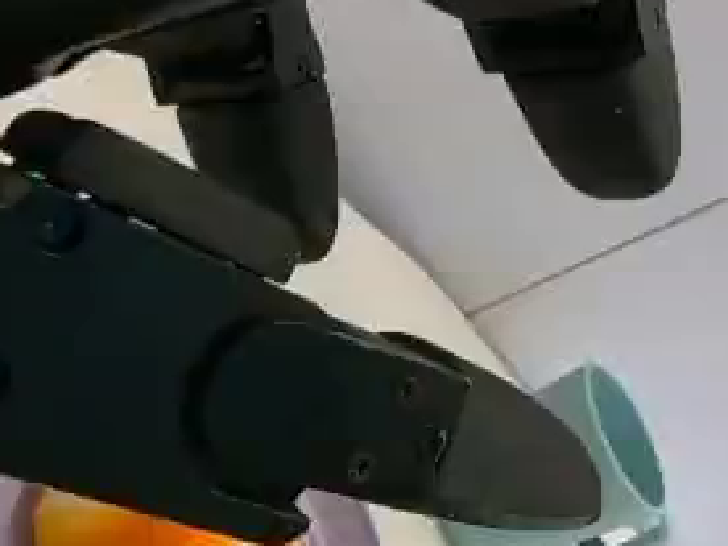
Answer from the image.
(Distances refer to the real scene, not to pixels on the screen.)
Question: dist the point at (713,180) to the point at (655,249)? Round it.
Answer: Close to 0.06 m.

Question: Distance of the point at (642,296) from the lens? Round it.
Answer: Depth: 0.63 m.

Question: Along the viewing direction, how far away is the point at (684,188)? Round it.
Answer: The camera is 0.57 m from the point at (684,188).

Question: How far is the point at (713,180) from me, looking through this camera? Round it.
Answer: It's roughly 0.57 m from the lens.

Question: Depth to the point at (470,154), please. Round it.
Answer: Estimated at 0.59 m.

